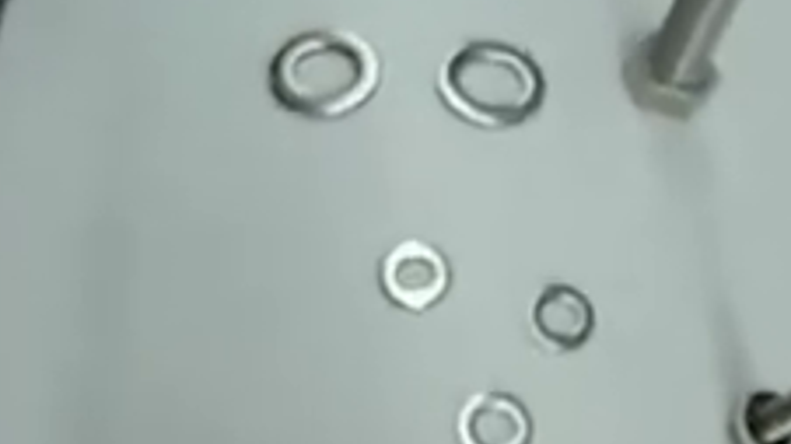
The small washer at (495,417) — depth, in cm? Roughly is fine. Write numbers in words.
Eighteen centimetres.
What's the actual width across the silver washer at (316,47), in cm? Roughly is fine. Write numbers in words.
Four centimetres.
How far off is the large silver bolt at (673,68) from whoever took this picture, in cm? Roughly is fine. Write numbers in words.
Twenty-three centimetres.
